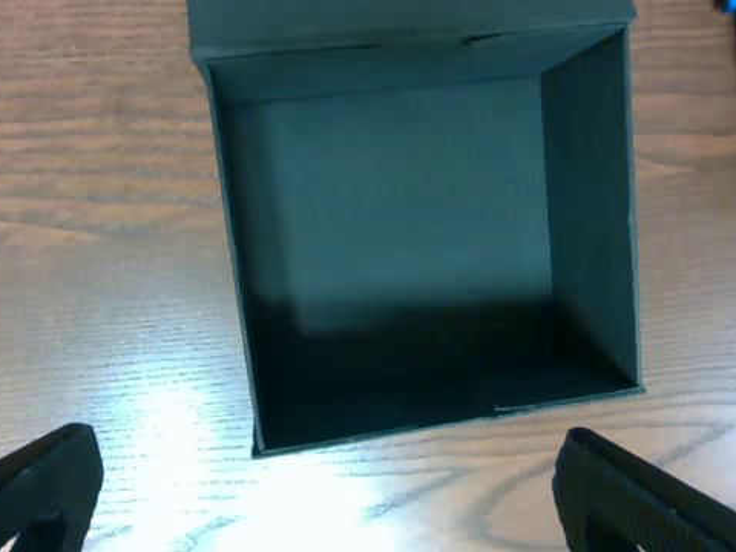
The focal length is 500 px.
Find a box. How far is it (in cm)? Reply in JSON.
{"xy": [420, 120], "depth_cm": 29.8}
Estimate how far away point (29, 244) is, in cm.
28.6
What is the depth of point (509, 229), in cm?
31.2
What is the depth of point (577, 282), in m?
0.291
